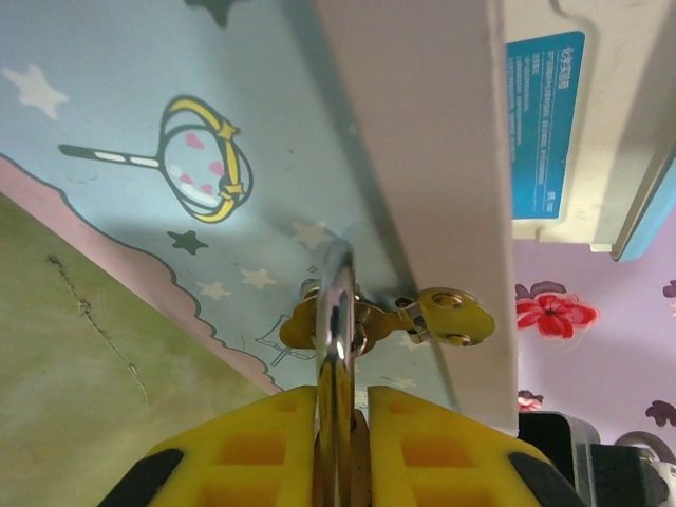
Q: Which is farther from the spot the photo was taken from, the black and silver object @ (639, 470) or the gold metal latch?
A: black and silver object
